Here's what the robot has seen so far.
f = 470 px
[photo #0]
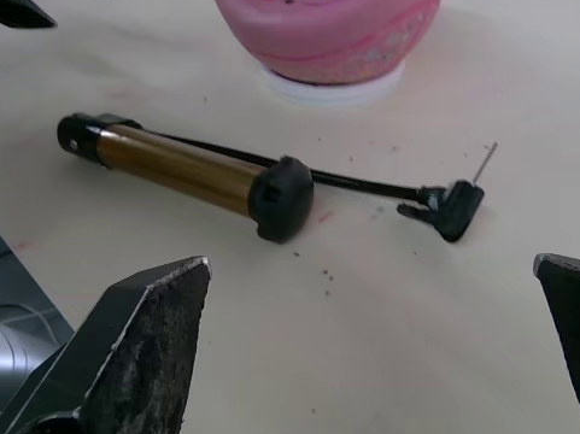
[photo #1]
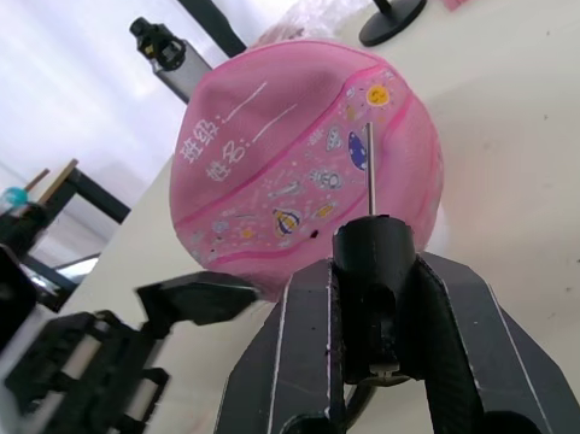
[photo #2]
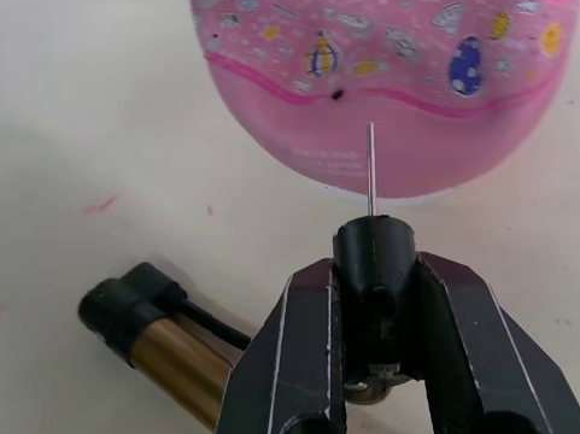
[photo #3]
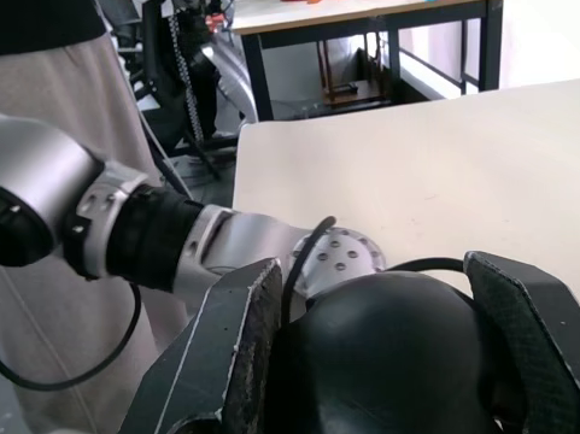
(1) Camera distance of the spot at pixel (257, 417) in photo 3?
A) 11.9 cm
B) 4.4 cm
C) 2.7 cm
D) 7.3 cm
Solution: D)
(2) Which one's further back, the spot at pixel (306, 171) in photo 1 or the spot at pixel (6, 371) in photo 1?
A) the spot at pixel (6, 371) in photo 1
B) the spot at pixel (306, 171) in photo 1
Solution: B)
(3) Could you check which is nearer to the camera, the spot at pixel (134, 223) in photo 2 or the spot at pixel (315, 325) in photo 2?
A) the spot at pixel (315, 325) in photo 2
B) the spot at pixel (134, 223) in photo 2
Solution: A)
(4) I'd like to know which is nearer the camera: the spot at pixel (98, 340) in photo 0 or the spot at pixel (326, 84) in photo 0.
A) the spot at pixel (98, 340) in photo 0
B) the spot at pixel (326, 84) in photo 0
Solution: A)
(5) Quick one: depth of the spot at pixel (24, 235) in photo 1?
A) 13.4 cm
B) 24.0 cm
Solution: B)
